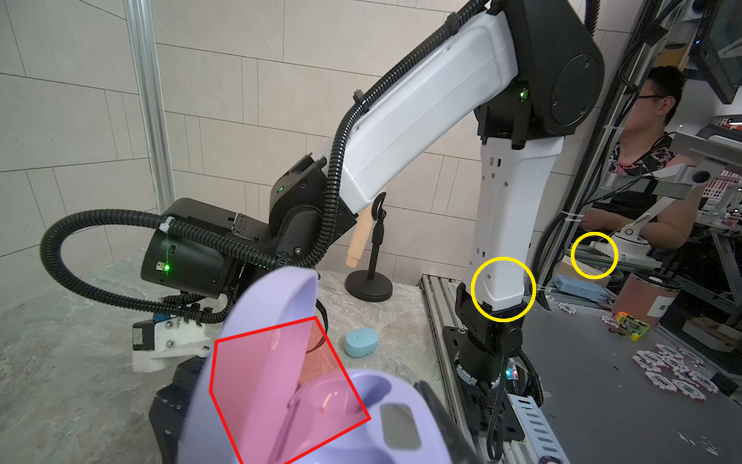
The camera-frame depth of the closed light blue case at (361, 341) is 0.435 meters.
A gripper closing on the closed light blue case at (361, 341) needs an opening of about 0.061 meters.
